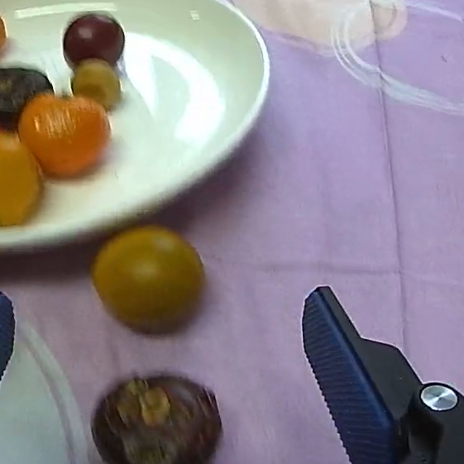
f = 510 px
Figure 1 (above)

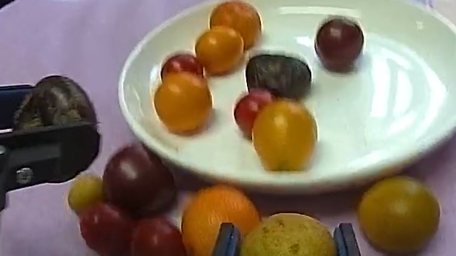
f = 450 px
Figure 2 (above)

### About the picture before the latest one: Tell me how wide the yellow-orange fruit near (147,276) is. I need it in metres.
Approx. 0.042 metres

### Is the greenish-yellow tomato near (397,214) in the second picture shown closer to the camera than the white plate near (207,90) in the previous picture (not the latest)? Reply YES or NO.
YES

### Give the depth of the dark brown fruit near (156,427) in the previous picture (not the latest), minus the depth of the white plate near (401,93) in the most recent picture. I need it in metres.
-0.173 metres

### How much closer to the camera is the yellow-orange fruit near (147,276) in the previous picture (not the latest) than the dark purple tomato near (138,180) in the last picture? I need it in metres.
0.057 metres

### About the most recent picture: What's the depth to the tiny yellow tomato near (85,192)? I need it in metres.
Approx. 0.241 metres

